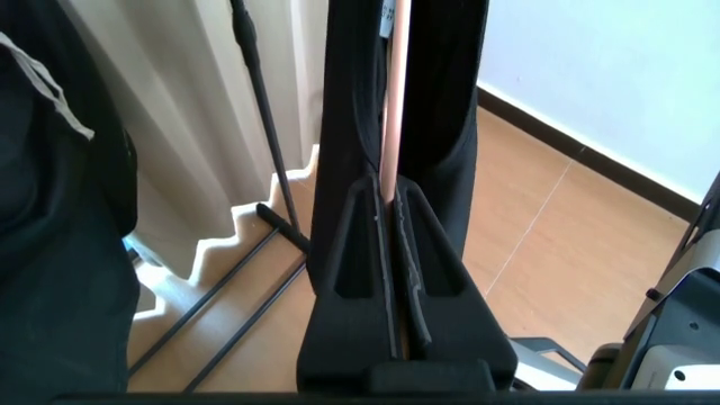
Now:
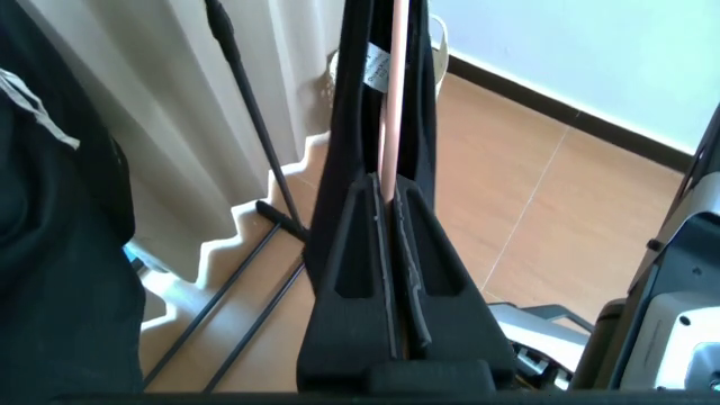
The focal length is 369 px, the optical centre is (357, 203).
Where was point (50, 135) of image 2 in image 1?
[66, 125]
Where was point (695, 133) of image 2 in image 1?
[697, 180]
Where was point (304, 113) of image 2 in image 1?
[313, 121]
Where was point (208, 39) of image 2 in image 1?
[229, 42]
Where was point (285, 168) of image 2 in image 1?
[289, 173]
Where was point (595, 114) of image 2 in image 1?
[600, 151]
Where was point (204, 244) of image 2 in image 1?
[201, 241]
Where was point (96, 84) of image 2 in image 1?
[115, 77]
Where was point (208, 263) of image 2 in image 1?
[203, 261]
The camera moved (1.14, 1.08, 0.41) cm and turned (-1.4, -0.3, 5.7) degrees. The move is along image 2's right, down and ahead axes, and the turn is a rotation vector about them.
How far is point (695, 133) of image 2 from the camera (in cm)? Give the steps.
Match in image 1: (697, 180)
Lens distortion: small
Without the rotation = (697, 180) rotated by (1.4, 0.3, -5.7) degrees = (697, 137)
Parallax in y = 137 - 133 = 4 px, too small to triangulate
Estimated depth ≈ 123.5 cm
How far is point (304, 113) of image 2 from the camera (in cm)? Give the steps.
Match in image 1: (313, 121)
Lens distortion: small
Without the rotation = (313, 121) rotated by (1.4, 0.3, -5.7) degrees = (306, 116)
Parallax in y = 116 - 113 = 3 px, too small to triangulate
Estimated depth ≈ 131.8 cm
